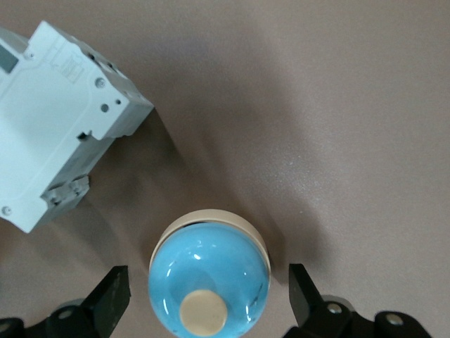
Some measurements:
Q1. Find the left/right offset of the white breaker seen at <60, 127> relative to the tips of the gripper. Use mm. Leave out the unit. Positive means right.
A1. -55

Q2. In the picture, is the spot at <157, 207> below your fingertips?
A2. no

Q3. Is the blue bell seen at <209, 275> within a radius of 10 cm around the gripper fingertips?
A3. yes

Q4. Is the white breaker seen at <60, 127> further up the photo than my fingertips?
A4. yes

